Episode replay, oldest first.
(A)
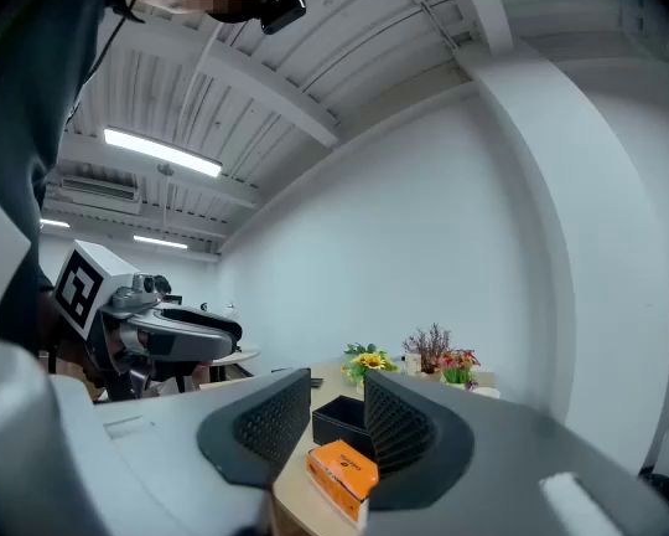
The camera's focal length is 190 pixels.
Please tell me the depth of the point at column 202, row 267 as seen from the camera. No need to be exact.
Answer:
Roughly 4.6 m.
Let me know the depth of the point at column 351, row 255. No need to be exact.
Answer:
Roughly 1.5 m.
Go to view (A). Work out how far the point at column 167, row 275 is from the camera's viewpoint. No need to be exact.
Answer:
Roughly 4.0 m.
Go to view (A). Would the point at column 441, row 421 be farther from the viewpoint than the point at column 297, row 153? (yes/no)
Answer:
No.
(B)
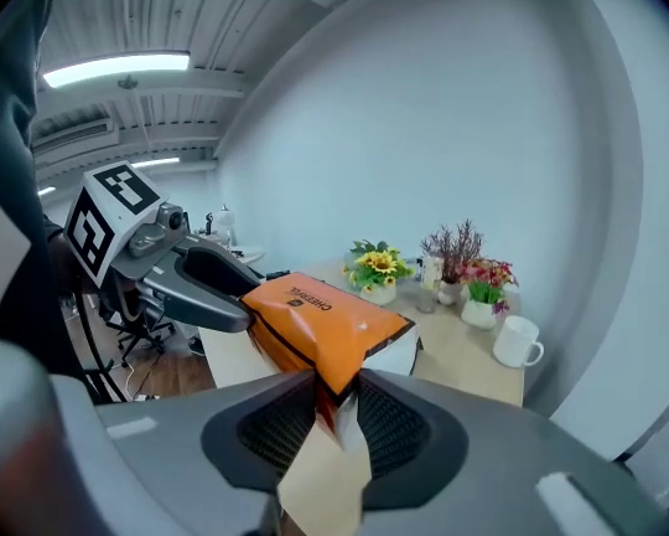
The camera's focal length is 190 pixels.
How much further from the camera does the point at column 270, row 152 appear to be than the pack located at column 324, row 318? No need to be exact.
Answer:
Roughly 1.8 m.
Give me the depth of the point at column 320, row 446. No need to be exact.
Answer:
Roughly 0.2 m.
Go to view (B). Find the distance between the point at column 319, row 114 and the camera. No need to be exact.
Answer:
Roughly 1.3 m.
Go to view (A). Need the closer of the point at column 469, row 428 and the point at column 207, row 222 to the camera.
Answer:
The point at column 469, row 428.
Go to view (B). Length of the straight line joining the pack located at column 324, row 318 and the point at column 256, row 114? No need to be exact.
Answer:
Roughly 2.9 m.
